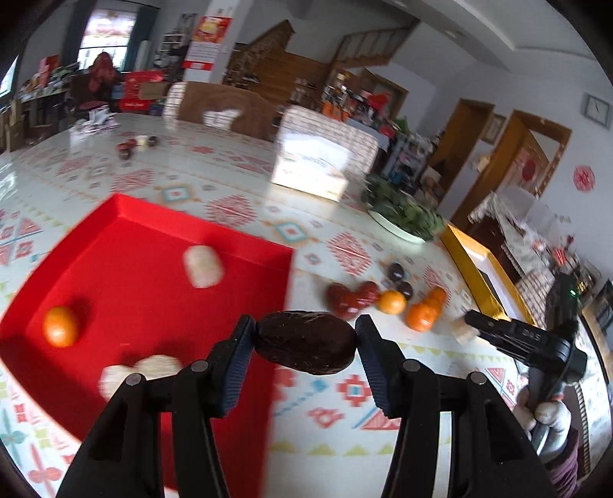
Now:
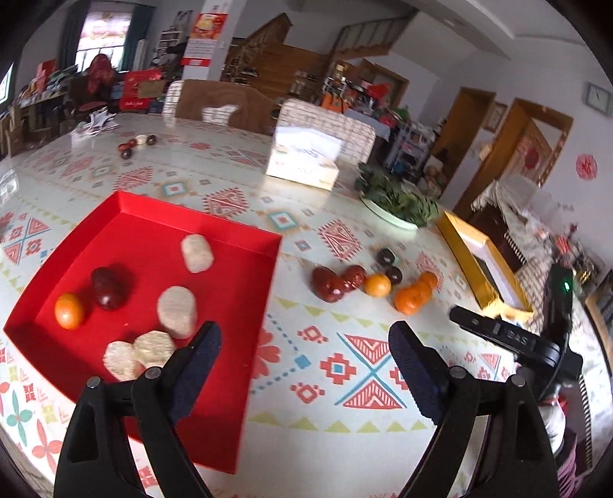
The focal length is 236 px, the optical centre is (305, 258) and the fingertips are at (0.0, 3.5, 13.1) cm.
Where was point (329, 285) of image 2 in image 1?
[344, 303]
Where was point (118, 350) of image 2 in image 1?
[116, 375]
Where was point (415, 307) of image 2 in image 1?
[428, 324]
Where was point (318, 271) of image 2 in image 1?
[331, 287]
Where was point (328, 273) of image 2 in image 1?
[342, 289]
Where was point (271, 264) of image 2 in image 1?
[283, 280]
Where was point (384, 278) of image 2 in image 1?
[397, 295]
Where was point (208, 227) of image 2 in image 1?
[214, 237]
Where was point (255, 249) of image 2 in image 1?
[265, 263]
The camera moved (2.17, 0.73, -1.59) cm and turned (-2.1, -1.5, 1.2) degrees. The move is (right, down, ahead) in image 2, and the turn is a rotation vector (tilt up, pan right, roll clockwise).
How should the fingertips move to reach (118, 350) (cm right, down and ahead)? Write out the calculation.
Same point in image 1: (116, 375)
Lens distortion: too large to triangulate
Depth by eye ~ 12.7 cm
Right of the camera ~ -14.2 cm
Down from the camera ~ 7.0 cm
Offset = (right, down, depth) - fingertips = (-14.2, 7.0, 12.7) - (0.0, 3.5, 13.1) = (-14.2, 3.5, -0.4) cm
Would the fingertips close on that exact spot? no
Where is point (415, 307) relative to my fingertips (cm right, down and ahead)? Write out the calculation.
Same point in image 1: (428, 324)
Lens distortion: too large to triangulate
Depth by eye ~ 27.1 cm
Right of the camera ~ 13.8 cm
Down from the camera ~ 6.2 cm
Offset = (right, down, depth) - fingertips = (13.8, 6.2, 27.1) - (0.0, 3.5, 13.1) = (13.8, 2.7, 14.0) cm
Would the fingertips close on that exact spot? no
